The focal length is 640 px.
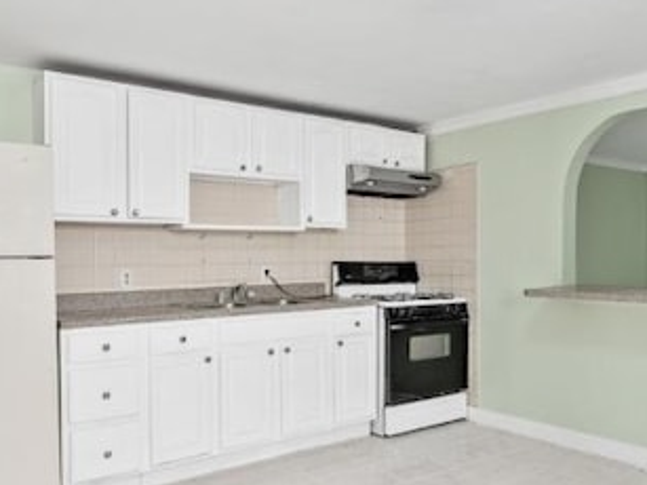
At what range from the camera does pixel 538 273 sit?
4.30 meters

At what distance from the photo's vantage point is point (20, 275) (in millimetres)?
3070

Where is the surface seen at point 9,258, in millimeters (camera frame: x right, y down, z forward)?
(-1399, 76, 3046)

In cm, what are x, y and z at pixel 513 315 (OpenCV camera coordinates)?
(137, 52, 449)

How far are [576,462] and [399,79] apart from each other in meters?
2.56

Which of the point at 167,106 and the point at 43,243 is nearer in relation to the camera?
the point at 43,243

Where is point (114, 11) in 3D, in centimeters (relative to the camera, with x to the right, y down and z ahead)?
(-89, -100, 293)

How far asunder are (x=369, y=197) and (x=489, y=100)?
4.16ft

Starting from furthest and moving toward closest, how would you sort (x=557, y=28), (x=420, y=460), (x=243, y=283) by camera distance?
(x=243, y=283), (x=420, y=460), (x=557, y=28)

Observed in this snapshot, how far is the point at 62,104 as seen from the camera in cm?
358

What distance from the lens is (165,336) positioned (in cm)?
361

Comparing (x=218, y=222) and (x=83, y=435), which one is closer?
(x=83, y=435)

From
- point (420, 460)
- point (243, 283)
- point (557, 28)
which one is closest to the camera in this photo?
point (557, 28)

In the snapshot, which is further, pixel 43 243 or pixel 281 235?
pixel 281 235

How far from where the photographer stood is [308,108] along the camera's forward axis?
4.65 m

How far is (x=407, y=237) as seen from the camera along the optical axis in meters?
5.39

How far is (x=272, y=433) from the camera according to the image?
3971 mm

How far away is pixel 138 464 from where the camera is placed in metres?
3.50

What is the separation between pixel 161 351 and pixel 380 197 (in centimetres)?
231

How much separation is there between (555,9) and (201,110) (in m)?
2.18

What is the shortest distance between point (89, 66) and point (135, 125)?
38 cm

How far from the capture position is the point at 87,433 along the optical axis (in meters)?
3.36

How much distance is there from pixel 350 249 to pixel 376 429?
1408 mm
